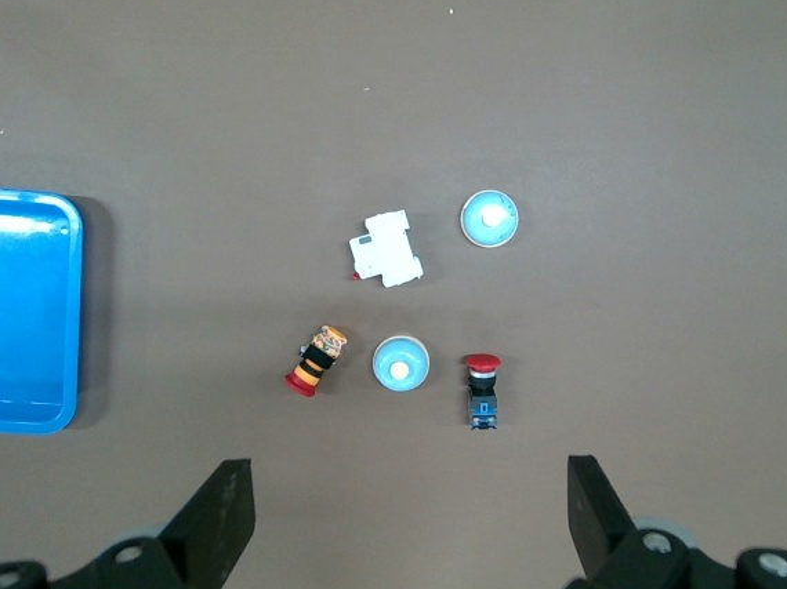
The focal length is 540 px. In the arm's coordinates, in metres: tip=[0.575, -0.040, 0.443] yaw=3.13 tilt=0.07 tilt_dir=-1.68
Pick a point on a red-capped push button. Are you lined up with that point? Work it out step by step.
Red-capped push button: at (483, 363)
Spot straight below the gripper: (429, 306)
Offset right in the picture ≈ 0.060 m
Offset up in the picture ≈ -0.061 m
Picture right, in the arm's axes = (cos(yaw), sin(yaw)) = (cos(3.13), sin(3.13)) = (-1.000, 0.012)
Picture up, in the arm's axes = (-sin(yaw), cos(yaw)) = (-0.012, -1.000)
Move = offset right × picture right + offset up × picture up = 0.060 × (-1.000, 0.012) + (-0.061) × (-0.012, -1.000) = (-0.059, 0.062) m
Goal = tip + move = (0.575, -0.040) + (-0.059, 0.062) = (0.516, 0.022) m
Distance to move = √((-0.059)² + 0.062²) = 0.086 m
Lined up (within 0.02 m)? 0.086 ≥ 0.02, so no
